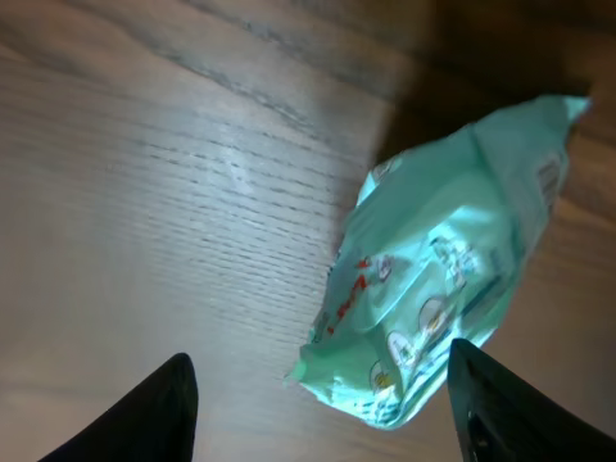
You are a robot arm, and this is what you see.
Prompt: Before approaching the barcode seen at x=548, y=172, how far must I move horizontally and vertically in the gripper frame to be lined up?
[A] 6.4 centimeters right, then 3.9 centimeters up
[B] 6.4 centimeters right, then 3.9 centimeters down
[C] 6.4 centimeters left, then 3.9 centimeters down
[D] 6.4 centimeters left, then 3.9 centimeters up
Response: A

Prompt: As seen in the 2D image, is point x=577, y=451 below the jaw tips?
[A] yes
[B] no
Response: A

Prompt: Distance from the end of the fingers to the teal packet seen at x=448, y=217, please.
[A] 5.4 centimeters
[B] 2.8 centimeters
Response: A

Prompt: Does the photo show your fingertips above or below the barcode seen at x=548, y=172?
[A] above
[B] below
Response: B

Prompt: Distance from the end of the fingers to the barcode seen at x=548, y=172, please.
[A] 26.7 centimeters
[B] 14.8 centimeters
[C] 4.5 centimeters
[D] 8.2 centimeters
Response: D

